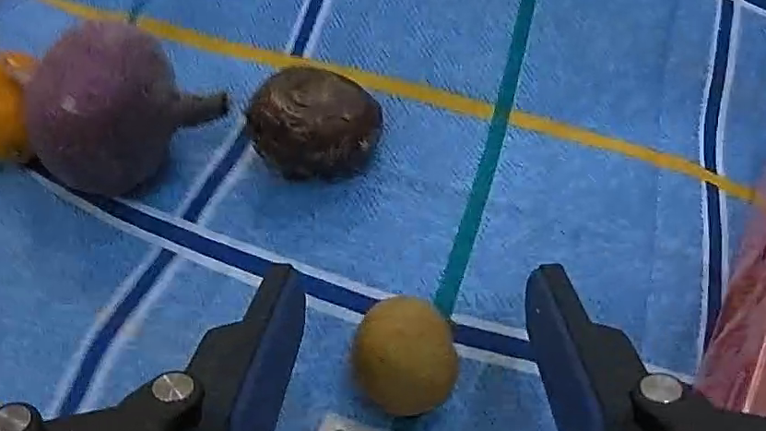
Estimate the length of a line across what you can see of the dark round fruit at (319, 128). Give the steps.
True span ≈ 3.8 cm
Edge pixels: (250, 101), (372, 150)
Span in the image = √((372 − 250)² + (150 − 101)²) = 131 px
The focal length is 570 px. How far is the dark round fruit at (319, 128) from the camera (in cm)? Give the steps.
Distance = focal length × true span ÷ span in the image = 570 × 3.8 ÷ 131 = 16.5 cm
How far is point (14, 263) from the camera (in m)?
0.137
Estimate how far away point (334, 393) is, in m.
0.125
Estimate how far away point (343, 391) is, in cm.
12.5
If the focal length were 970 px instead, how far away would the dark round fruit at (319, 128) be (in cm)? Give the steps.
Distance = focal length × true span ÷ span in the image = 970 × 3.8 ÷ 131 = 28.1 cm
